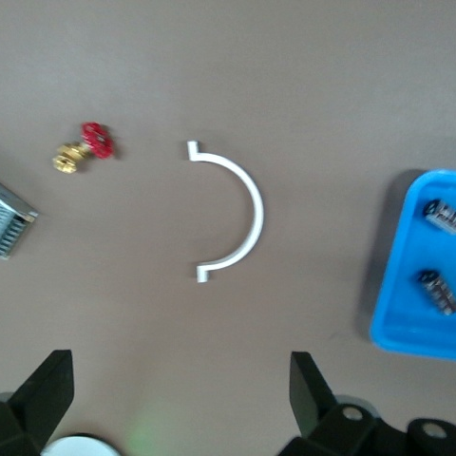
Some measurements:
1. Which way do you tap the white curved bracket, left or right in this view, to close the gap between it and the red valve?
left
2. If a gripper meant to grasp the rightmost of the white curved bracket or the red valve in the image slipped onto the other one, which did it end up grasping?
the red valve
